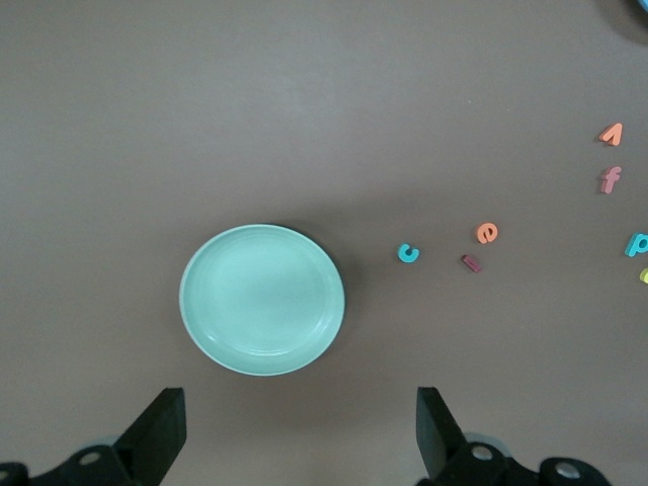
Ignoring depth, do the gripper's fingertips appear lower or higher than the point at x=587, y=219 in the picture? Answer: lower
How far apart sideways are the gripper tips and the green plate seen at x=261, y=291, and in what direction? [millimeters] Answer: 72 left
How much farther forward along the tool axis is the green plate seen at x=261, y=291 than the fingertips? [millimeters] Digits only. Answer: 329
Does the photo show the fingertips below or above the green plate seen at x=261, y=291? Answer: below
